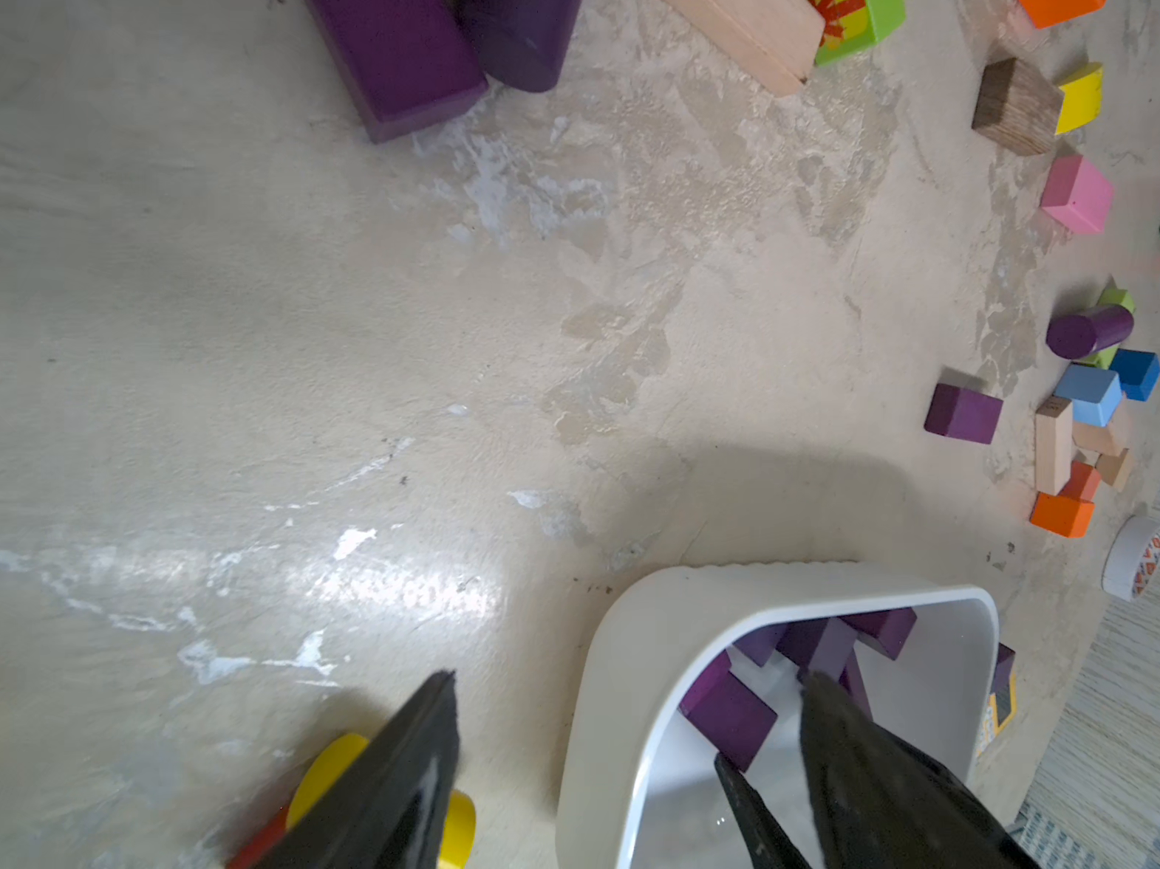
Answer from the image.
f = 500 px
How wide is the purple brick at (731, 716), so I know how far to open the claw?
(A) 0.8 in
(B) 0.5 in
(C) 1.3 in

(C) 1.3 in

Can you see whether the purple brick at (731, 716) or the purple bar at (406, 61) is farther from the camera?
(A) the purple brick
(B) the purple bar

(A) the purple brick

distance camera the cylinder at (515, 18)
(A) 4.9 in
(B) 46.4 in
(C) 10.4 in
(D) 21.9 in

(A) 4.9 in

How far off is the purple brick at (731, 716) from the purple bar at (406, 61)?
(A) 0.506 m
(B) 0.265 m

(B) 0.265 m

